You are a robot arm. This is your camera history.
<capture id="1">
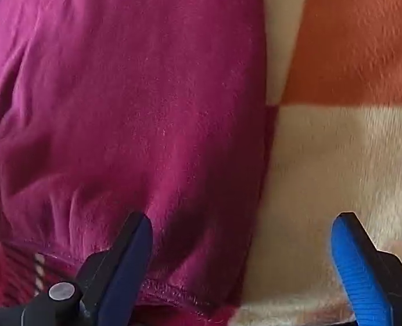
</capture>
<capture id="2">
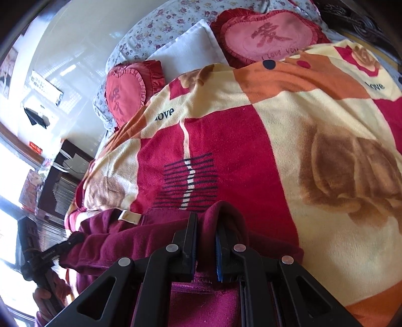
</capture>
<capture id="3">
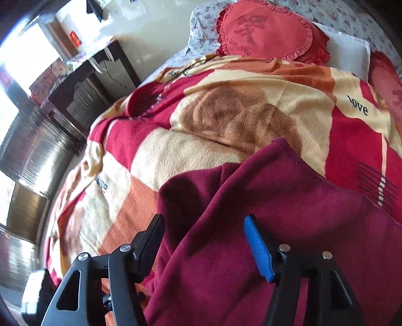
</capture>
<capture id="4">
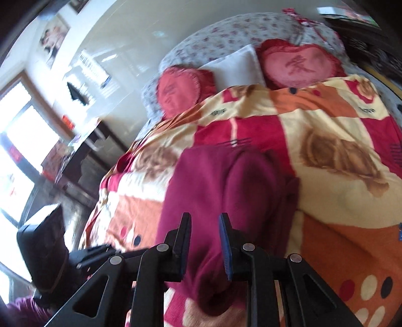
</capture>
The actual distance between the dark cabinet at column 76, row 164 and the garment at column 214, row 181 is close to 1695 mm.
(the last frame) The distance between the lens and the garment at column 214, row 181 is 204 mm.
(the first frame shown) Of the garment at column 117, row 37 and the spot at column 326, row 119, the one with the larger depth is the garment at column 117, row 37.
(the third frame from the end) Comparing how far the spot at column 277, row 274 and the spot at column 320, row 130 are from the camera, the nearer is the spot at column 277, row 274.
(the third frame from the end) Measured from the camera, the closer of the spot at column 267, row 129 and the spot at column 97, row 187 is the spot at column 267, row 129.
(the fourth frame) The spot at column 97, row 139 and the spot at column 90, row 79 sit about 715 mm from each other.
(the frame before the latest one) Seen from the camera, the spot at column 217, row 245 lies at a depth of 117 mm.
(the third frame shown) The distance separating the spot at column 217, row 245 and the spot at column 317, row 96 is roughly 258 mm.
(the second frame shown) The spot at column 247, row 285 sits 52 mm from the camera.
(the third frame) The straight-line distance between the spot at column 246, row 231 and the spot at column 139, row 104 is 367 mm.
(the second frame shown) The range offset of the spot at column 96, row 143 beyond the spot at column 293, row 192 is 1236 mm.
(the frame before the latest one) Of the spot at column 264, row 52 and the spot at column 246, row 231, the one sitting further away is the spot at column 264, row 52.
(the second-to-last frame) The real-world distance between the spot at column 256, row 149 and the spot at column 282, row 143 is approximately 51 mm.
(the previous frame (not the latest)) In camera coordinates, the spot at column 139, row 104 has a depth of 331 mm.
